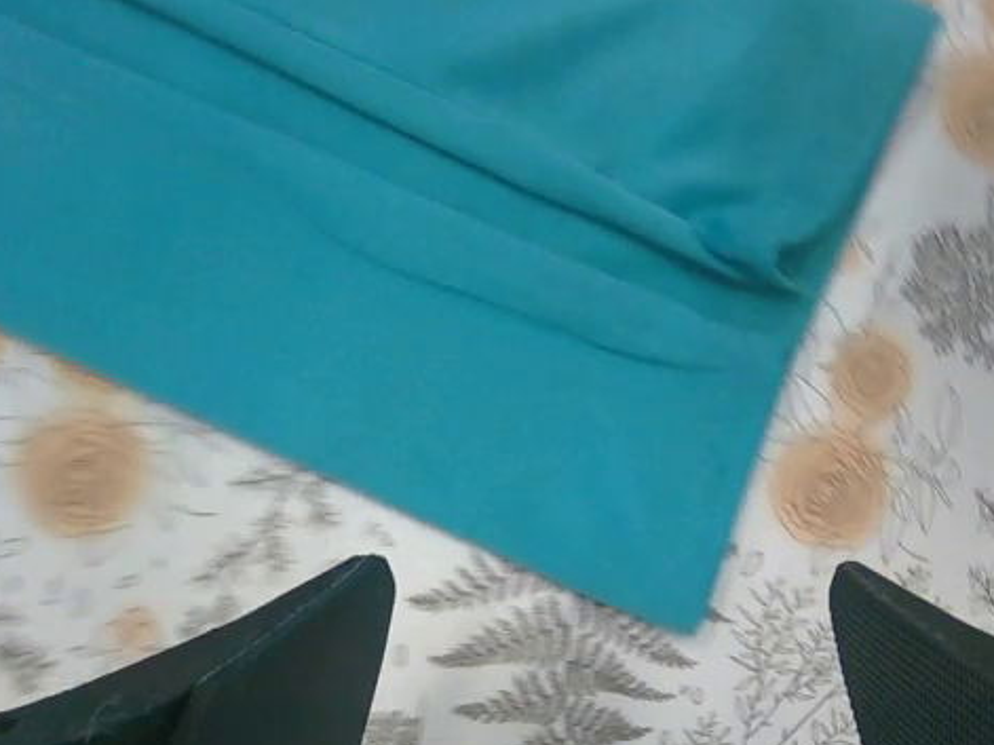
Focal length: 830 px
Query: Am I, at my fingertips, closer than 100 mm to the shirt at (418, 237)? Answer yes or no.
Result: no
